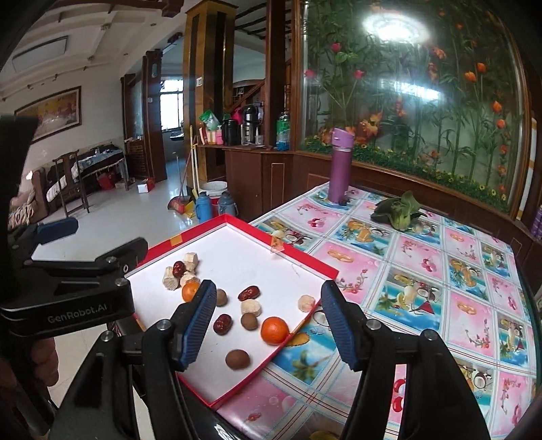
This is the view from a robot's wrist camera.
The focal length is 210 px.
pixel (x=106, y=179) distance from viewpoint: 292 centimeters.
estimated depth of pixel (x=255, y=154): 153 centimeters.
depth to pixel (x=422, y=282): 30 centimeters.
depth of pixel (x=142, y=176): 336 centimeters.
estimated depth of pixel (x=103, y=136): 314 centimeters.
depth at pixel (x=400, y=100): 95 centimeters.
camera-to-pixel (x=167, y=251) distance: 35 centimeters.
